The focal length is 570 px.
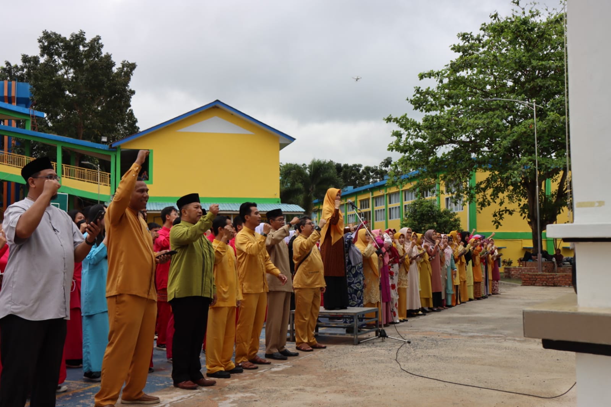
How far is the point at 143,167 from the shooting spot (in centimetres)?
2383

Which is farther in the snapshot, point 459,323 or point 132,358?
point 459,323

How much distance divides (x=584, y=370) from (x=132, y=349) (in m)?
3.55

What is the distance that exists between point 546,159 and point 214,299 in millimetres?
18400

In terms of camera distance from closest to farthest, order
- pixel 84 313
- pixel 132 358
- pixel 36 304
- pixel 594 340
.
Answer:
pixel 594 340 → pixel 36 304 → pixel 132 358 → pixel 84 313

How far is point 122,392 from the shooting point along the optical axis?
5.20 m

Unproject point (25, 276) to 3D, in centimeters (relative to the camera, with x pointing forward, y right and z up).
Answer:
(365, -179, -47)

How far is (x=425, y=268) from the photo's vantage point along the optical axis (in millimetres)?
13391

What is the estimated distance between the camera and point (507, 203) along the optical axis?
34750mm

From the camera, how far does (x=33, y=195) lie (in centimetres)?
386

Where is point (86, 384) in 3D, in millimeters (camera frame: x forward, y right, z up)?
(5945, -2289, -1893)

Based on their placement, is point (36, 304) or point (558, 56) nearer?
point (36, 304)

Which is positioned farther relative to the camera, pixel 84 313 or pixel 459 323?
pixel 459 323

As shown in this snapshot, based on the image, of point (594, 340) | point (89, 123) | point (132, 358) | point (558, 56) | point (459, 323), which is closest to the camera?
point (594, 340)

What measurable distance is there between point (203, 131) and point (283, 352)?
20815mm

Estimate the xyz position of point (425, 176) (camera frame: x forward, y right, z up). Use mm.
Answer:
(24750, 5197, 1187)

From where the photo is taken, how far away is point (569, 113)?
8.46 feet

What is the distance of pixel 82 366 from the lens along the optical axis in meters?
6.63

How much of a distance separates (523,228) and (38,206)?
3698cm

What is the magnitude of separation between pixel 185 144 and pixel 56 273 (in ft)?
77.5

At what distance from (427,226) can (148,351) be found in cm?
2960

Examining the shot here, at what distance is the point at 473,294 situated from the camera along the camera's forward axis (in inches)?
659

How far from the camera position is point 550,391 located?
5652mm
